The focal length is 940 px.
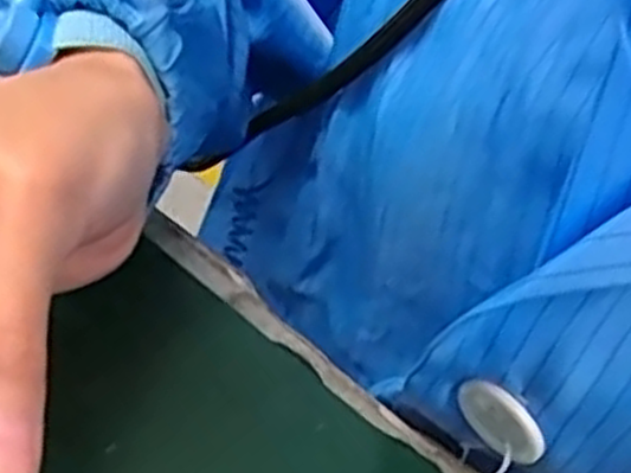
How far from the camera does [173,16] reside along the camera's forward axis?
227 millimetres

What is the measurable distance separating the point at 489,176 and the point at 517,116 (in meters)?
0.016

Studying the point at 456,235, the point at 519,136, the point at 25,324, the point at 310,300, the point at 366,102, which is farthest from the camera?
the point at 310,300

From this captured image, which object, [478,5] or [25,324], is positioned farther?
[478,5]

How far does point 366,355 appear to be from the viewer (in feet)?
0.859

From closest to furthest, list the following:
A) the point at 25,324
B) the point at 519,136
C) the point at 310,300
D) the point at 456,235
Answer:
1. the point at 25,324
2. the point at 519,136
3. the point at 456,235
4. the point at 310,300

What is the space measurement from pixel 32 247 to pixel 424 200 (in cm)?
9.6

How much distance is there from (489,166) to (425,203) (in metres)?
0.024

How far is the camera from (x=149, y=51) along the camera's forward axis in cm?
22.2

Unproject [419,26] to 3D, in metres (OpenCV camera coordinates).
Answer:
(0.024, -0.049, 0.227)

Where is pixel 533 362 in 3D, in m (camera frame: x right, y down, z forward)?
(0.040, 0.023, 0.178)

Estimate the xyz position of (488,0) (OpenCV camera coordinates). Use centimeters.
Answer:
(3.6, -4.9, 20.5)

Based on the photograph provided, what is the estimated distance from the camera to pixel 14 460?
0.153 meters

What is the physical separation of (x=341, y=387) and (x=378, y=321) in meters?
0.030

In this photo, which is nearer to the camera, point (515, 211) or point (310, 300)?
point (515, 211)

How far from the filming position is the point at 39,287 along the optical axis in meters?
0.161

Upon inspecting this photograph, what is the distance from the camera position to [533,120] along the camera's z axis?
0.186m

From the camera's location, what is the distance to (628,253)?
6.05 inches

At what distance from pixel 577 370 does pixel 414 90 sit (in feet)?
0.260

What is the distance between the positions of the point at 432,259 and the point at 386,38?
2.17 inches

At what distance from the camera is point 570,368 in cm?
17.7

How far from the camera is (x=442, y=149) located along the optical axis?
0.212 metres

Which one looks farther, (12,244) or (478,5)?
(478,5)
